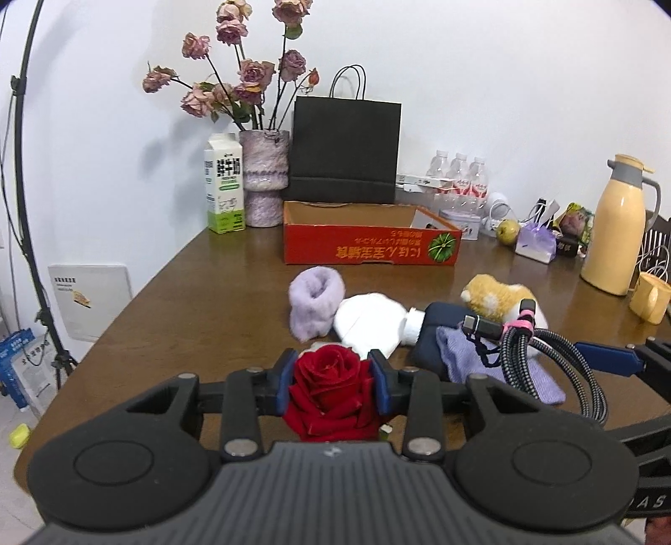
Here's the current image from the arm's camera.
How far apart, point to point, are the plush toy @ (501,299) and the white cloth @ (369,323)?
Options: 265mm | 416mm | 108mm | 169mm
169mm
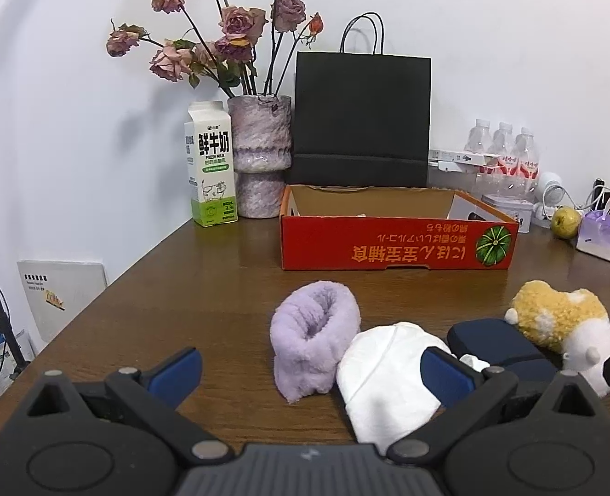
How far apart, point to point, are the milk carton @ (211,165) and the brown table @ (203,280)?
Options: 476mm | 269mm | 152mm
269mm
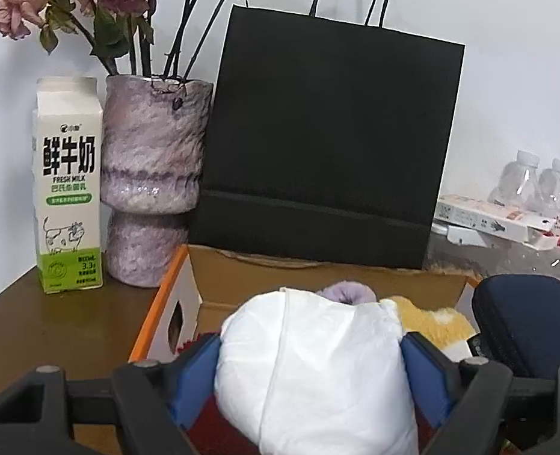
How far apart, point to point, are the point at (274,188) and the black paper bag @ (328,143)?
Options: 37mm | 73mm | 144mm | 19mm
73mm
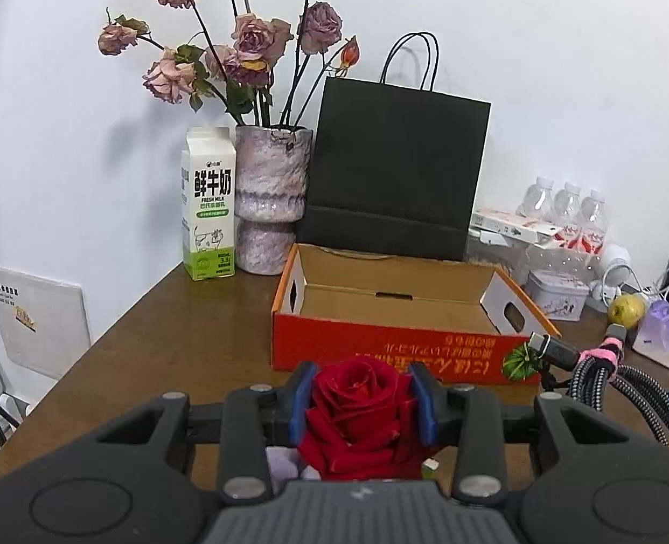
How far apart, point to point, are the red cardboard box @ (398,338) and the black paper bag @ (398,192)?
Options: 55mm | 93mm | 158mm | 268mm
268mm
